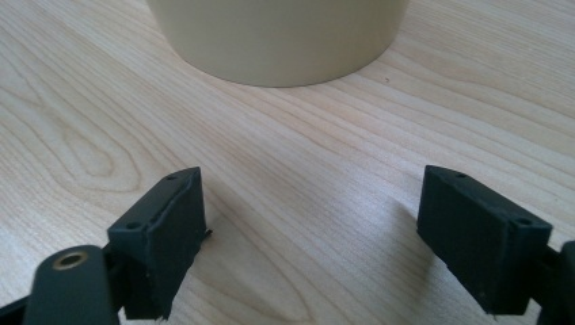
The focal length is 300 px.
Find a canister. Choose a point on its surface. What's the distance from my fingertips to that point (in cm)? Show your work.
Where the fingertips would meet: pixel (310, 179), depth ≈ 11.2 cm
Canister: pixel (278, 34), depth ≈ 11.0 cm
Ahead = object depth - fingertip depth = 11.0 - 11.2 = -0.2 cm
Right of the fingertips ≈ -1.2 cm
Down from the fingertips ≈ -5.4 cm
Distance = √(ahead² + right² + down²) = √((-0.2)² + (-1.2)² + (-5.4)²) = 5.5 cm
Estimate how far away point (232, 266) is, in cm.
9.8
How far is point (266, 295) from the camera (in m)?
0.093
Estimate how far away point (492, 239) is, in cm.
6.2
